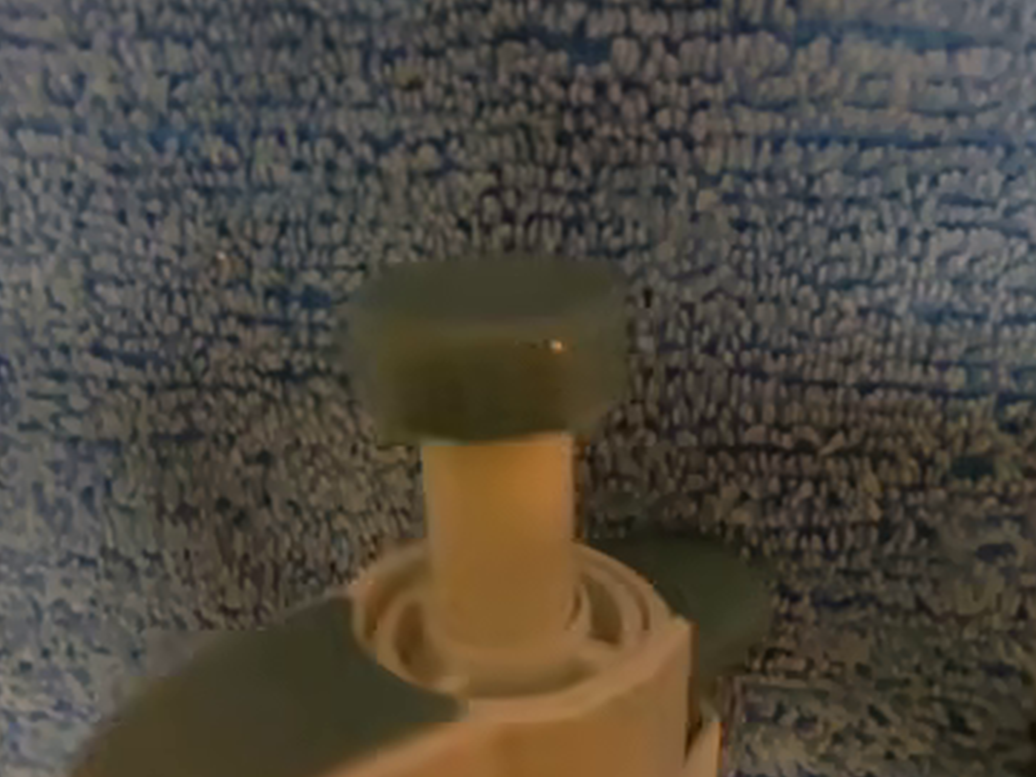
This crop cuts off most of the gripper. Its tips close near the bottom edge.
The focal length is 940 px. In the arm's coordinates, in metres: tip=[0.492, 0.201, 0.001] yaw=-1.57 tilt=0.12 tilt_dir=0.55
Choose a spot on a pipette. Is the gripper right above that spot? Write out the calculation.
Pipette: pixel (505, 732)
Going straight down, the gripper lands at: (635, 759)
Gap right in the image: about -0.005 m
Gap up in the image: about 0.024 m
Image right, in the arm's axes = (cos(yaw), sin(yaw)) = (cos(-1.57), sin(-1.57)) = (0.001, -1.000)
Image up, in the arm's axes = (-sin(yaw), cos(yaw)) = (1.000, 0.001)
Move = gap right * image right + gap up * image up = -0.005 * (0.001, -1.000) + 0.024 * (1.000, 0.001) = (0.024, 0.005) m
New position = tip + move = (0.492, 0.201) + (0.024, 0.005) = (0.516, 0.206) m
Distance to move = sqrt(0.024^2 + 0.005^2) = 0.025 m
Lined up (within 0.02 m)? 0.025 >= 0.02, so no
